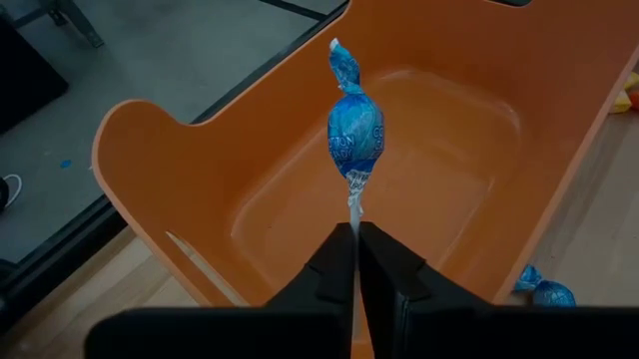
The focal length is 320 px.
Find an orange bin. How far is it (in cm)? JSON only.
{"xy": [493, 78], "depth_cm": 26.7}
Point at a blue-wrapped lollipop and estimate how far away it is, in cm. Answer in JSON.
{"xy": [355, 118], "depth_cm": 10.1}
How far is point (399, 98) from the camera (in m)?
0.299
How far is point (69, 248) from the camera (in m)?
0.240
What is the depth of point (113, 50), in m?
2.021
